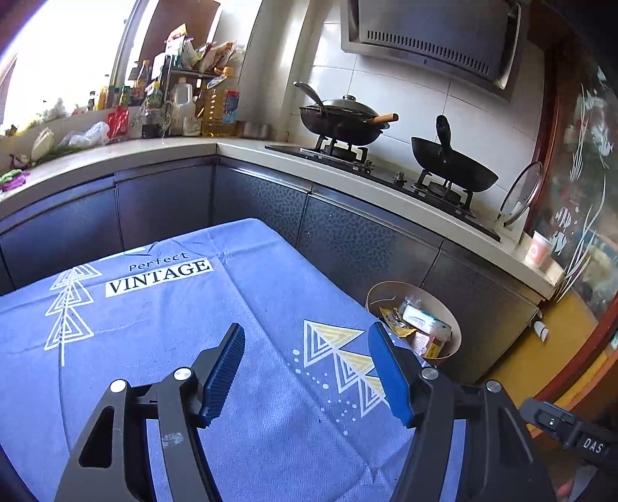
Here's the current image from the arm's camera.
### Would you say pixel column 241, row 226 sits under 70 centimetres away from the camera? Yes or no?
Yes.

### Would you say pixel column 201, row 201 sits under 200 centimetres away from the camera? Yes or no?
Yes.

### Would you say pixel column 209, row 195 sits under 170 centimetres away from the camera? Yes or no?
Yes.

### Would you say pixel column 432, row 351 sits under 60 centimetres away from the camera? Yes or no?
Yes.

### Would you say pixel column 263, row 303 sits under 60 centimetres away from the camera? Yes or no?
Yes.

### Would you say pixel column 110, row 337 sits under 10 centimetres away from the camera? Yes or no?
No.

